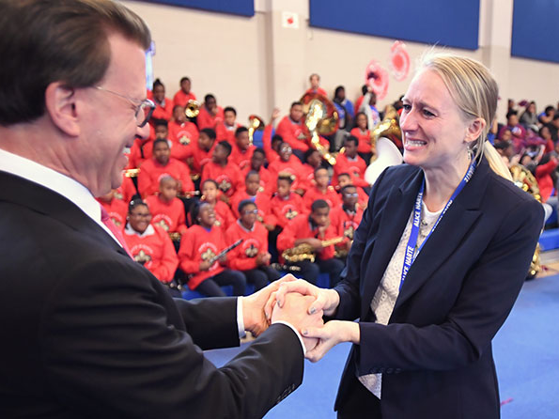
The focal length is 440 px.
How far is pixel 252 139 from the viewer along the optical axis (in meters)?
7.52

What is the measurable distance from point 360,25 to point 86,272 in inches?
399

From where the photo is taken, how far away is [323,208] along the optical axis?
484 centimetres

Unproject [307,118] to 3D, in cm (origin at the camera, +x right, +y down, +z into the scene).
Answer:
(50, -160, 785)

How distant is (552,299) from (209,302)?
4.81 m

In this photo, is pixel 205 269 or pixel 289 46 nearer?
pixel 205 269

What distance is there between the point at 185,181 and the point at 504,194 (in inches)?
190

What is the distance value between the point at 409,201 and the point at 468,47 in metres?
11.7

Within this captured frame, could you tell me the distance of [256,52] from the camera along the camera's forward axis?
28.1ft

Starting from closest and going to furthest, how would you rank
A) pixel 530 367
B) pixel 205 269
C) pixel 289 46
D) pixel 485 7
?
pixel 530 367 → pixel 205 269 → pixel 289 46 → pixel 485 7

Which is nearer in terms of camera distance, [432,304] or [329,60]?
[432,304]

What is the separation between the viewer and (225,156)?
233 inches

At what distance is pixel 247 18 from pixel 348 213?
16.3ft

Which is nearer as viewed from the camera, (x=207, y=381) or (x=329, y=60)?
(x=207, y=381)

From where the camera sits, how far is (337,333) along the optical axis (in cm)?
126

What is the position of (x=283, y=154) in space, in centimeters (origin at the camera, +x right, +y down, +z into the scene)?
(6, -81, 657)

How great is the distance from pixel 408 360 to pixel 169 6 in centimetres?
779

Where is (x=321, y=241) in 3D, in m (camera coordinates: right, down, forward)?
(0.46, 0.35, 4.79)

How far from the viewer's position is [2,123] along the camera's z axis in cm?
73

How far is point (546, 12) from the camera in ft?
41.5

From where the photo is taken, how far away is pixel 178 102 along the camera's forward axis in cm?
748

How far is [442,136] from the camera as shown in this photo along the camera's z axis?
4.34ft

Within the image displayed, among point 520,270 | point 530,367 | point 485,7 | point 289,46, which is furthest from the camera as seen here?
point 485,7
